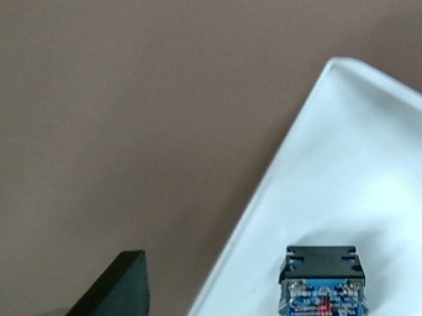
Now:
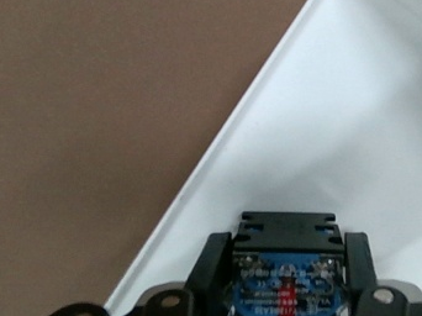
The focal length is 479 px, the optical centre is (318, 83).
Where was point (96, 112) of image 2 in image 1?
[159, 175]
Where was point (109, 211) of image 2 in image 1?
[175, 251]
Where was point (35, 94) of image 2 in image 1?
[111, 165]
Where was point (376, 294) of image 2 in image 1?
on the gripper
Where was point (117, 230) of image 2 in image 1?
[182, 265]
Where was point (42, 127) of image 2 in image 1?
[118, 190]
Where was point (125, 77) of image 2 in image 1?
[178, 146]
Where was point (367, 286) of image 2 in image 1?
on the gripper
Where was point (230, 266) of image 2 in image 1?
on the gripper
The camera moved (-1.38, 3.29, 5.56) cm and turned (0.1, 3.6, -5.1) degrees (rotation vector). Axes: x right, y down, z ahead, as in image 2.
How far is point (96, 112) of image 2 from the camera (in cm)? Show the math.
In image 1: (159, 175)
Lens distortion: small
Without the rotation = (159, 175) rotated by (-0.1, -3.6, 5.1) degrees = (117, 162)
Shift in y = 162 − 112 = 50 px
Pixels from centre = 162 − 83 = 79 px
Depth = (focal length × move down − pixels from centre × move ahead) ÷ shift = (479 × 3.29 − 79 × 5.56) ÷ 50 = (1575.91 − 439.24) ÷ 50 = 1136.67 ÷ 50 = 22.7 cm
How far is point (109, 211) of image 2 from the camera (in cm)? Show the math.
In image 1: (175, 251)
Lens distortion: small
Without the rotation = (175, 251) rotated by (-0.1, -3.6, 5.1) degrees = (127, 241)
Shift in y = 241 − 211 = 30 px
Pixels from centre = 241 − 83 = 158 px
Depth = (focal length × move down − pixels from centre × move ahead) ÷ shift = (479 × 3.29 − 158 × 5.56) ÷ 30 = (1575.91 − 878.48) ÷ 30 = 697.43 ÷ 30 = 23.2 cm
